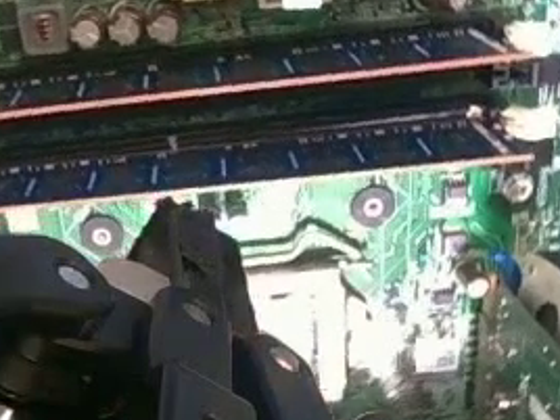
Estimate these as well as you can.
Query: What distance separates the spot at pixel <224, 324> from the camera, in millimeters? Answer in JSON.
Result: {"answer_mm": 120}
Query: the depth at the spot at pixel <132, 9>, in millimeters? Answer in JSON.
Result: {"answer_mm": 196}
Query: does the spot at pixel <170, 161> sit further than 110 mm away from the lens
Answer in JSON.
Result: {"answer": true}
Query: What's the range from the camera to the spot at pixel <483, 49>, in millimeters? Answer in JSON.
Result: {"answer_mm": 193}
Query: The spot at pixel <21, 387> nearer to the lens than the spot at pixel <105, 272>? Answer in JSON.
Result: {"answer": true}
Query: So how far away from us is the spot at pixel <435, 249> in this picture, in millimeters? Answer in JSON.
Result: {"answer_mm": 241}
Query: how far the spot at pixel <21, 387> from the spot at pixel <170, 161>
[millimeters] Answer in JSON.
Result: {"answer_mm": 103}
